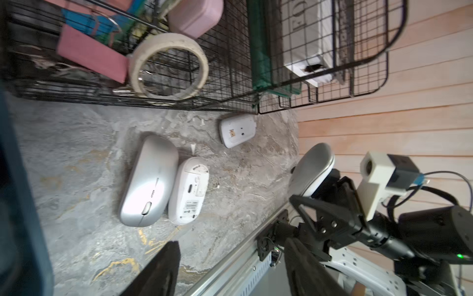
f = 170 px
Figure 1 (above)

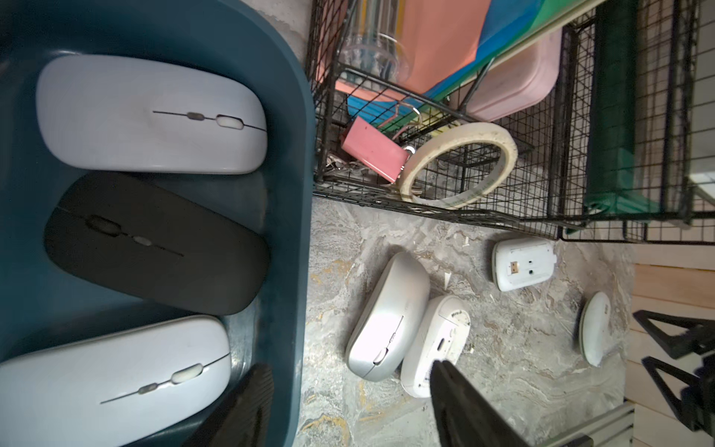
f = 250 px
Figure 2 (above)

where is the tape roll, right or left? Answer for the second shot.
Right.
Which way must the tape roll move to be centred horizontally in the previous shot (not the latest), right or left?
Right.
